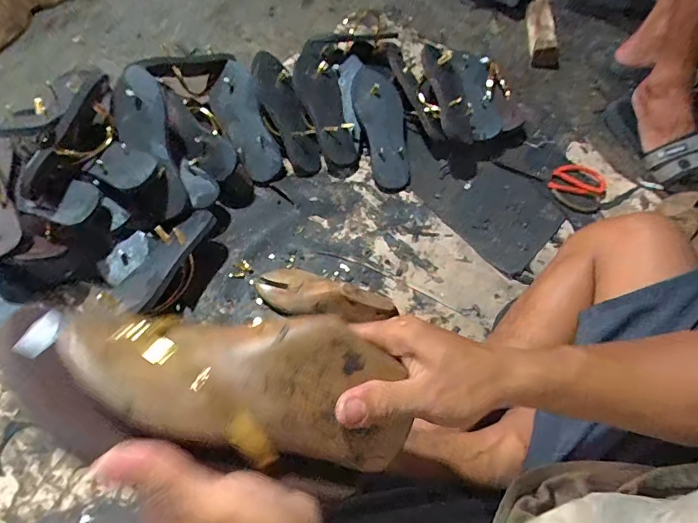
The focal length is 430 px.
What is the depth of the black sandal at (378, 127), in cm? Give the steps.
Opposite edges: (365, 64), (400, 190)
Real size: about 25.7 cm
Size in pixels = sqrt((400 - 365)^2 + (190 - 64)^2) = 131 px
Distance from the camera = focal length * real size / size in pixels = 430 * 25.7 / 131 = 84.4 cm
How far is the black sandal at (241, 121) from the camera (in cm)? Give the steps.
Opposite edges: (228, 60), (275, 180)
Real size: about 24.3 cm
Size in pixels = sqrt((275 - 228)^2 + (180 - 60)^2) = 129 px
Distance from the camera = focal length * real size / size in pixels = 430 * 24.3 / 129 = 81.0 cm
